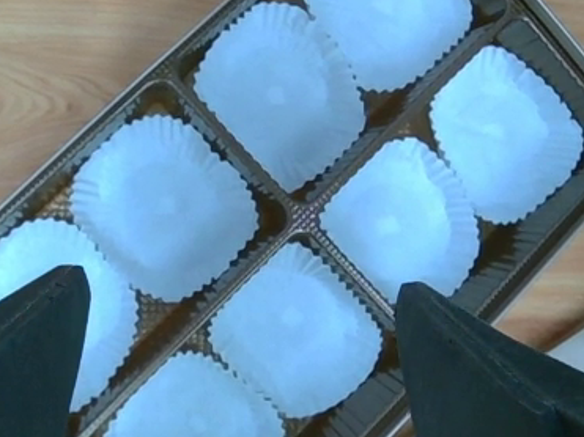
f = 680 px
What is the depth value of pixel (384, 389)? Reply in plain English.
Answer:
It's about 34.6 centimeters away.
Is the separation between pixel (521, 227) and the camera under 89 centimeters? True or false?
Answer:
True
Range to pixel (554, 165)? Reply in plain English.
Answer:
About 38.7 centimeters from the camera.
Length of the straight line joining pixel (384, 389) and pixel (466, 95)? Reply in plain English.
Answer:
About 16.6 centimeters apart.
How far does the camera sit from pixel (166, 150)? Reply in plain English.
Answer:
About 34.5 centimeters.
